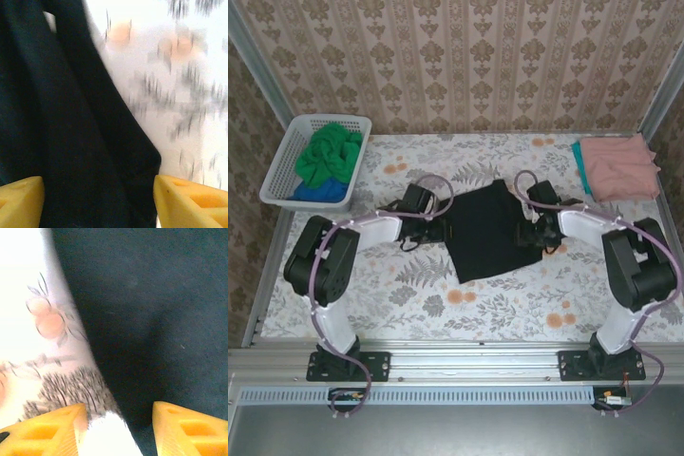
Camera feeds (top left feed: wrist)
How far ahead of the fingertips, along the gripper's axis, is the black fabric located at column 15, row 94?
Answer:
2cm
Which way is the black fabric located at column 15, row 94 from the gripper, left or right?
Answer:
left
